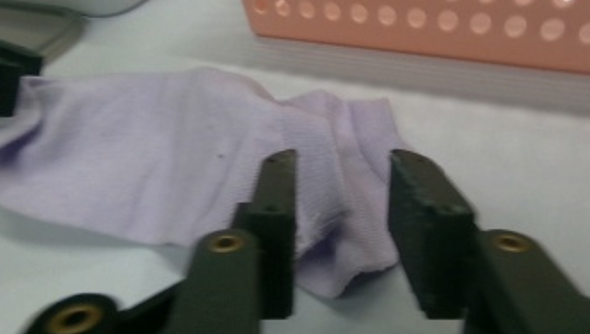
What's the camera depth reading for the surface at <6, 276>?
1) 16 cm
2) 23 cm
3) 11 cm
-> 1) 16 cm
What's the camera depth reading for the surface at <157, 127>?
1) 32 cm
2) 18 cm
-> 2) 18 cm
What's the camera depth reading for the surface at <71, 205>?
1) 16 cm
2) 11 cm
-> 1) 16 cm
